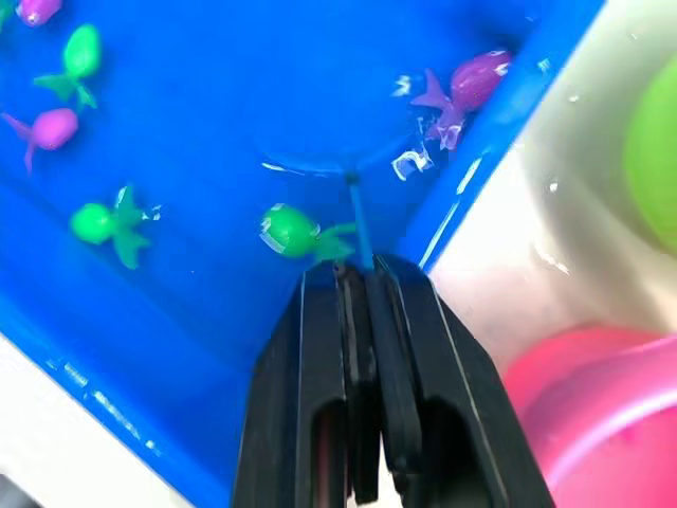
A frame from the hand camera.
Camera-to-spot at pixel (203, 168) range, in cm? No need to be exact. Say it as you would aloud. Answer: nineteen centimetres
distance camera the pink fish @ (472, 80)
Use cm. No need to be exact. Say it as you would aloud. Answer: sixteen centimetres
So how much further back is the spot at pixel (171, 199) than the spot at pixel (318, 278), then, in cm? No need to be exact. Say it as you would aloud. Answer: eleven centimetres
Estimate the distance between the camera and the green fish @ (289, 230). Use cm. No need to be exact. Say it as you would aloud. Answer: seventeen centimetres
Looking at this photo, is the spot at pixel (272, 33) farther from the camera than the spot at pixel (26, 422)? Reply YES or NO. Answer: NO
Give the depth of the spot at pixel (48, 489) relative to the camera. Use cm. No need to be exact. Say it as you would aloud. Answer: twenty-one centimetres
